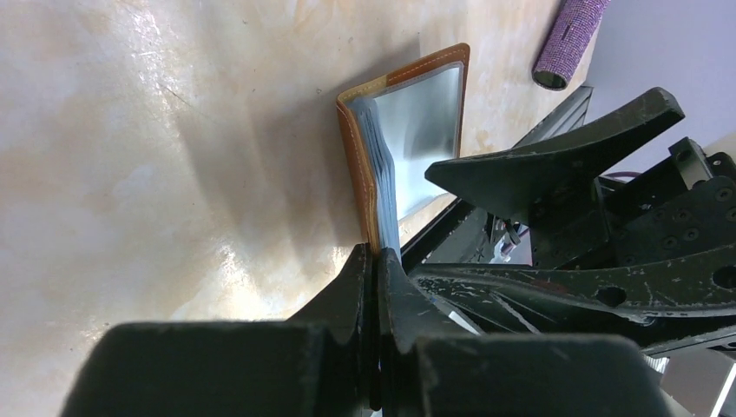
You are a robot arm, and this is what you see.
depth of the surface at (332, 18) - 6 inches
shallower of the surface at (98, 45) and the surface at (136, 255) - the surface at (98, 45)
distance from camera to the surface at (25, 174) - 4 inches
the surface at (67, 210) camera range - 4 inches
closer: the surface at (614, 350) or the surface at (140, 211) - the surface at (614, 350)
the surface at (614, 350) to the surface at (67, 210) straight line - 5 inches
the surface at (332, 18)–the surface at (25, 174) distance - 5 inches
